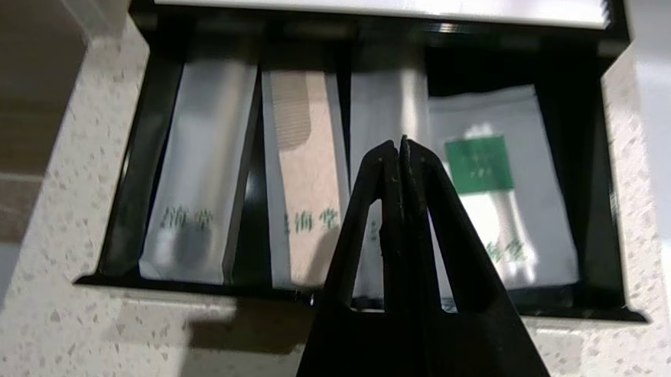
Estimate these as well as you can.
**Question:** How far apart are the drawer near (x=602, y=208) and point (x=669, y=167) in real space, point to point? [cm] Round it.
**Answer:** 27cm

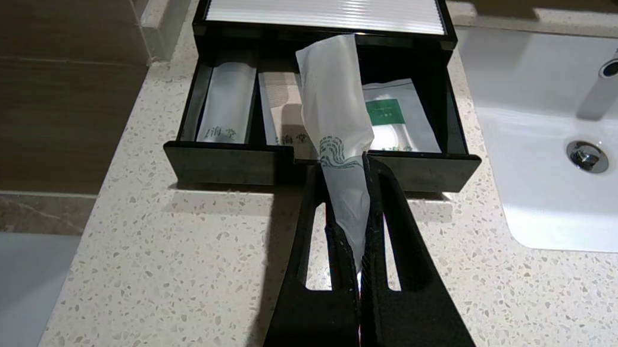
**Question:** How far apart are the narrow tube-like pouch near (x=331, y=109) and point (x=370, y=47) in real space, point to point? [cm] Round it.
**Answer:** 22cm

